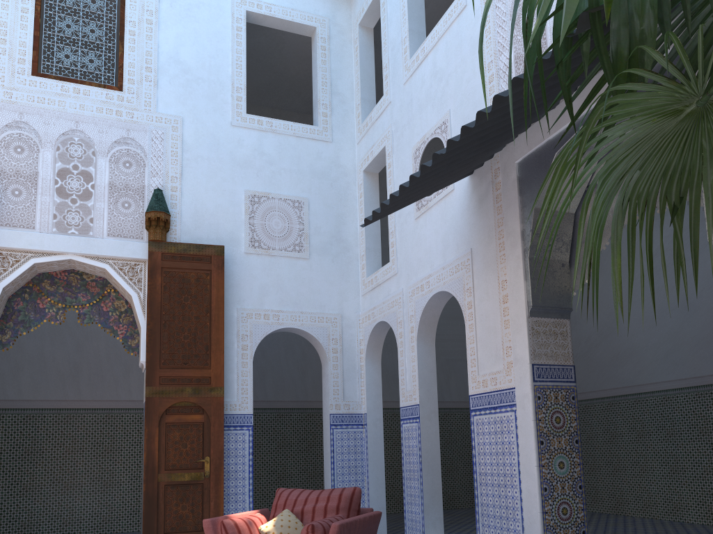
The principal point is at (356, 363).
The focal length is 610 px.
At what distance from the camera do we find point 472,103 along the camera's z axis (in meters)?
3.74

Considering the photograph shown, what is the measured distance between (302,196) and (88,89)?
1841mm

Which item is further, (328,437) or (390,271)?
(328,437)

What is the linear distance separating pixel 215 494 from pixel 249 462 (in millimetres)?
380

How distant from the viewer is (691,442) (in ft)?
19.6

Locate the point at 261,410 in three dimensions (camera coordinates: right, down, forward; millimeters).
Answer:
(-1125, 561, 7219)

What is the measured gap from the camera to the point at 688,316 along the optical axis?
238 inches

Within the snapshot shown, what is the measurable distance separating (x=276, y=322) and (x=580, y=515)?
2.87 m

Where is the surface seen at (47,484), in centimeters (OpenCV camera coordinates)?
(-318, 126, 629)

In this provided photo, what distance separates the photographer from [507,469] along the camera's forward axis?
3294 mm

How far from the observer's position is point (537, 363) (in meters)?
3.15

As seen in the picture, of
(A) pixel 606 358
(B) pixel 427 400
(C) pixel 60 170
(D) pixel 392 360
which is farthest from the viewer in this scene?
(D) pixel 392 360

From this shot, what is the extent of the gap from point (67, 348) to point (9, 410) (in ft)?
2.78

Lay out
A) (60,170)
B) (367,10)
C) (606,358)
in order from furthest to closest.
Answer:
(606,358)
(367,10)
(60,170)

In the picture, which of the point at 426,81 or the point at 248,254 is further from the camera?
the point at 248,254

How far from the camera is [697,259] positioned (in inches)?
85.2

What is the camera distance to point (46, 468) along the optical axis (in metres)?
6.30

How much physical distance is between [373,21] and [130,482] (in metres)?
5.21

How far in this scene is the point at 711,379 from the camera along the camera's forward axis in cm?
579

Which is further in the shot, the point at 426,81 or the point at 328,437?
the point at 328,437

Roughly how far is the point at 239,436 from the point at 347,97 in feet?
10.6

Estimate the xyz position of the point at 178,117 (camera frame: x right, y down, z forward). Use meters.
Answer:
(-1.46, -2.02, 4.99)

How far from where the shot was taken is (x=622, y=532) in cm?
544
